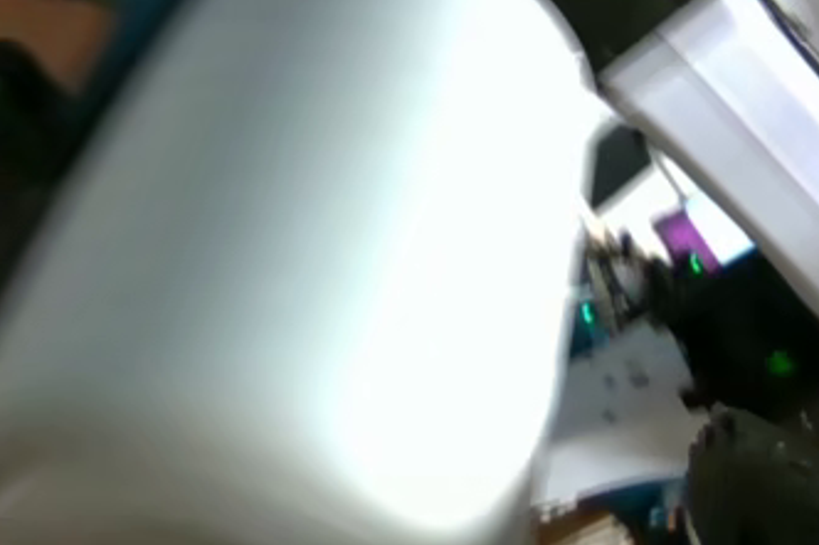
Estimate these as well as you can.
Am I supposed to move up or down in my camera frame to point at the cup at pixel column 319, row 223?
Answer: up
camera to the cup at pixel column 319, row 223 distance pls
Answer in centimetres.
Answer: ~8.5 centimetres
